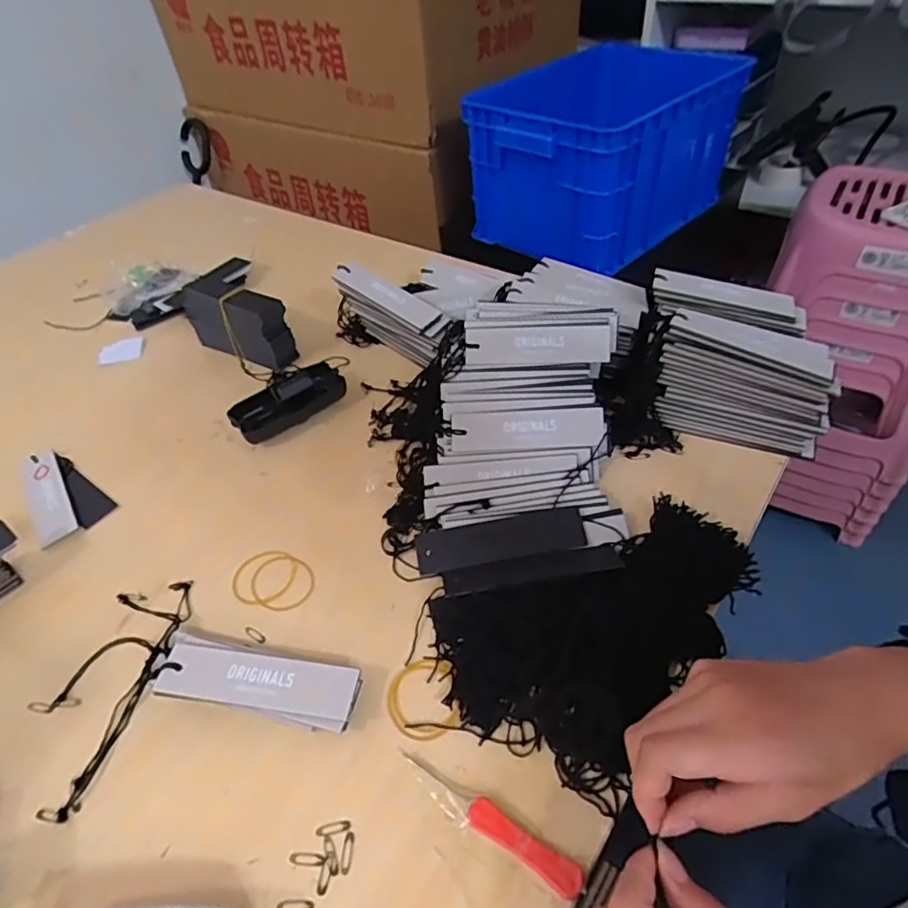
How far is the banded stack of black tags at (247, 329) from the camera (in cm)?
63.3
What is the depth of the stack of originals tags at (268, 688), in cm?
37.2
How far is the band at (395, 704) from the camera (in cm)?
36.2
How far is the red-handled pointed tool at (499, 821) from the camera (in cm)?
31.4
